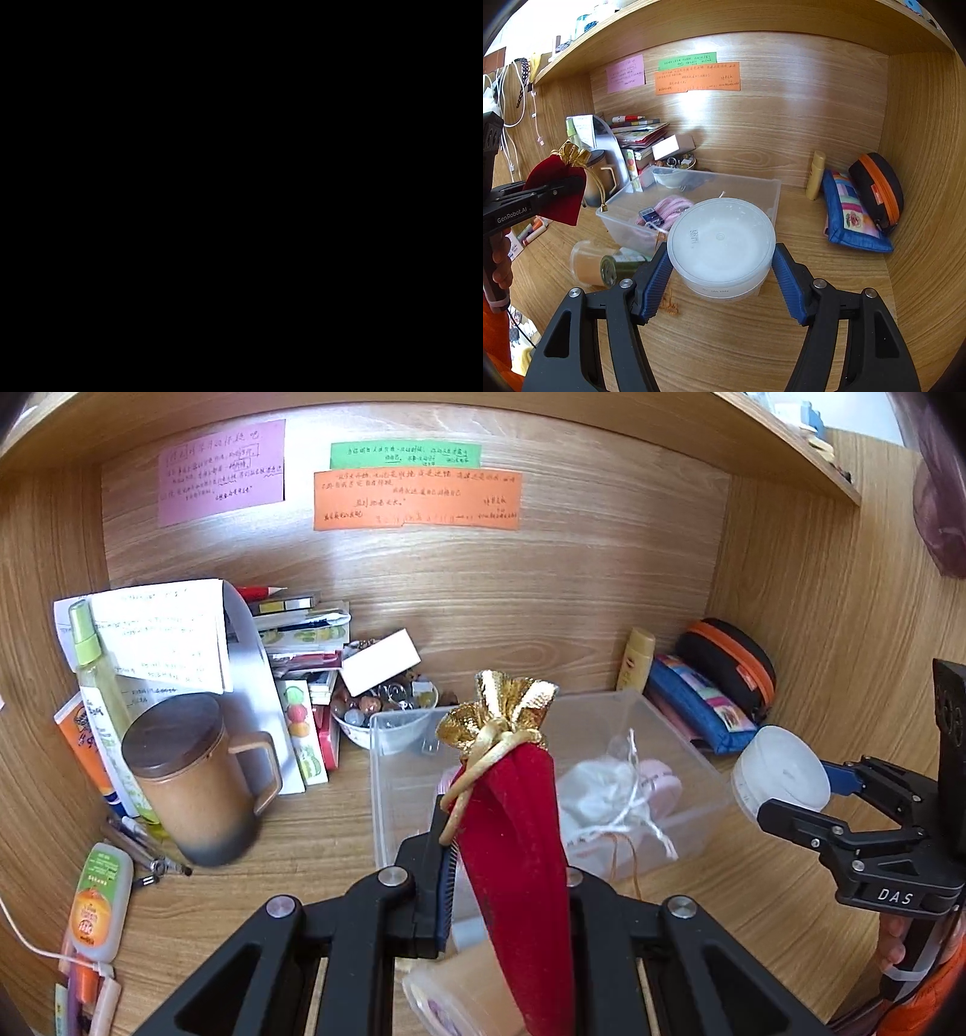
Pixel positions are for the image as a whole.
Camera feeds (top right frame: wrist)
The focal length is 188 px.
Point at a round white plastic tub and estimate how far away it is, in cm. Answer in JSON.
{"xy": [722, 241], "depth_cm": 10.3}
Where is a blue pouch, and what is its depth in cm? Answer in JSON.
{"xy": [851, 220], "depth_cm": 20.9}
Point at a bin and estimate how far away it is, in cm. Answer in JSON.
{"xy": [767, 187], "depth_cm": 27.4}
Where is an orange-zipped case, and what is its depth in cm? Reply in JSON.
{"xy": [879, 187], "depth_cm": 19.1}
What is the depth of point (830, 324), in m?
0.047
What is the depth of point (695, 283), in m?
0.085
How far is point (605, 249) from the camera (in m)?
0.196
